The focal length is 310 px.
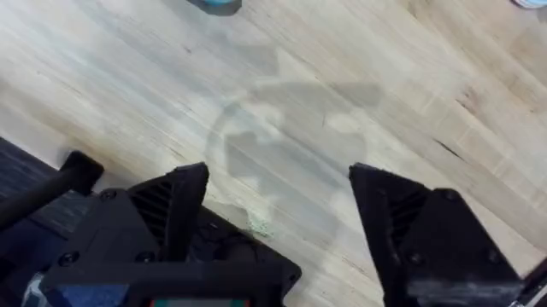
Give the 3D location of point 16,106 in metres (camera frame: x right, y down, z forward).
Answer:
(-0.337, -0.056, 0.404)

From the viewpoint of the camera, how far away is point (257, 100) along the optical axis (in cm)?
42.1

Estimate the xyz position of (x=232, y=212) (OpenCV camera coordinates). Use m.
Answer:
(-0.066, 0.093, 0.455)

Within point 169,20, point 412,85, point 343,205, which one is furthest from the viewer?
point 343,205

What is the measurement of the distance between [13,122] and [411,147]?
1.773ft

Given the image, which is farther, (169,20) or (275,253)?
(275,253)

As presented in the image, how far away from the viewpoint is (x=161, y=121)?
0.42 metres

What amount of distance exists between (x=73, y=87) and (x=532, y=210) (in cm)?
68.9

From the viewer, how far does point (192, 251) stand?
0.45m

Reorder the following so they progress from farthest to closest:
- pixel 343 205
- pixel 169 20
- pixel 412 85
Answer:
pixel 343 205, pixel 412 85, pixel 169 20

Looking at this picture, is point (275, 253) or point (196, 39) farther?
point (275, 253)

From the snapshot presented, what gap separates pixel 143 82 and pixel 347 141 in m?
0.29

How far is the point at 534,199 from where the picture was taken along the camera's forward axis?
481 millimetres

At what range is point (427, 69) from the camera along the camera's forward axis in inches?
16.76

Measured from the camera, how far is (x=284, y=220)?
0.46 meters

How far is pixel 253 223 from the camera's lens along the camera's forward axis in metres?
0.46

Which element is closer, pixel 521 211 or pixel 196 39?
pixel 196 39

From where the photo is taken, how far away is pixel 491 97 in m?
0.44

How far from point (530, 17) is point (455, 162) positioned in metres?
0.22

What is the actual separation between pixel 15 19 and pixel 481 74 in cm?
60.7

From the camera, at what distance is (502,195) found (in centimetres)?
47.6

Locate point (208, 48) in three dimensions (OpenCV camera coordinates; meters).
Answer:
(-0.089, -0.131, 0.403)

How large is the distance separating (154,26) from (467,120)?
0.45 metres
